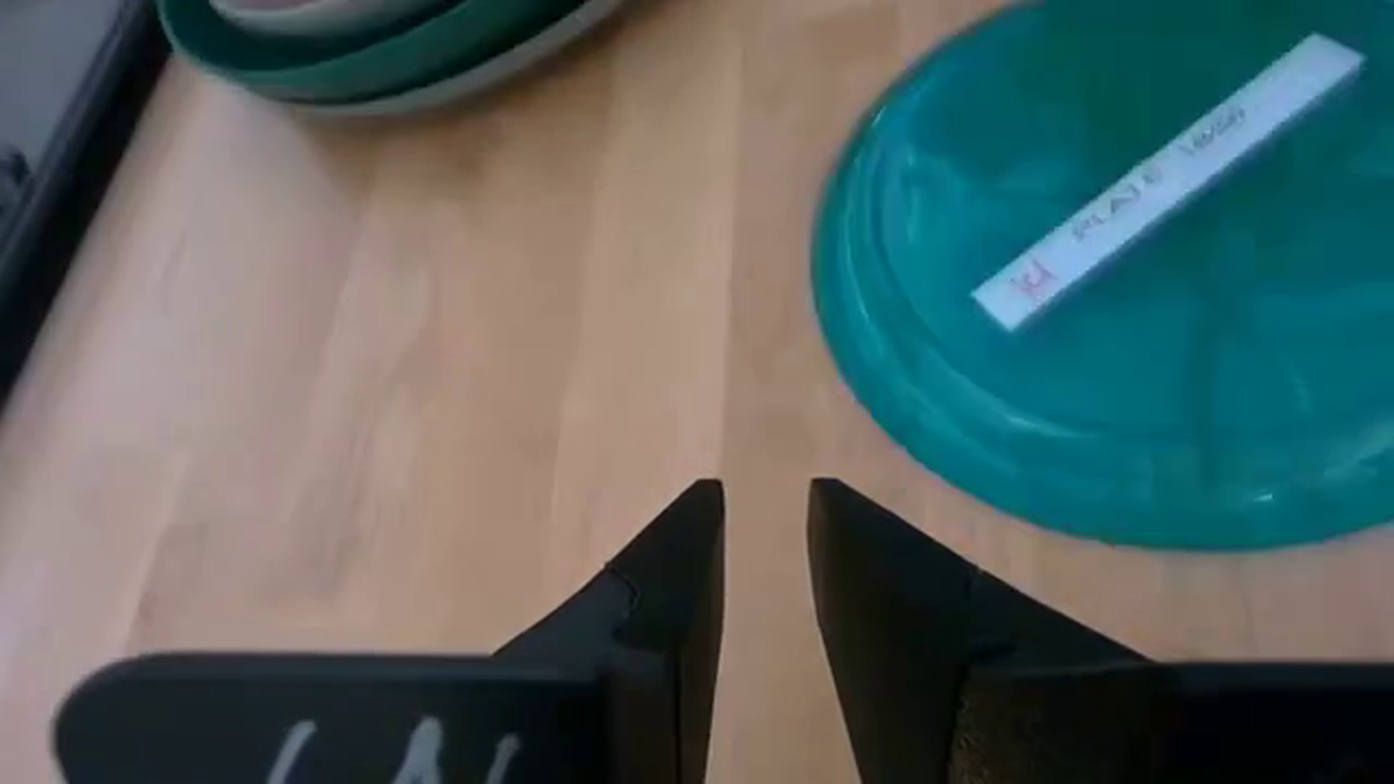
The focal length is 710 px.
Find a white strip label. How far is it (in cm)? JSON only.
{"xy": [1166, 181], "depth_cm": 17.3}
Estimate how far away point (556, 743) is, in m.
0.04
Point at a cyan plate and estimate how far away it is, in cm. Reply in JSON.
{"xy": [1133, 327], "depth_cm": 16.4}
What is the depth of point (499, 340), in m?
0.23
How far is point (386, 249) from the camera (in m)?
0.27
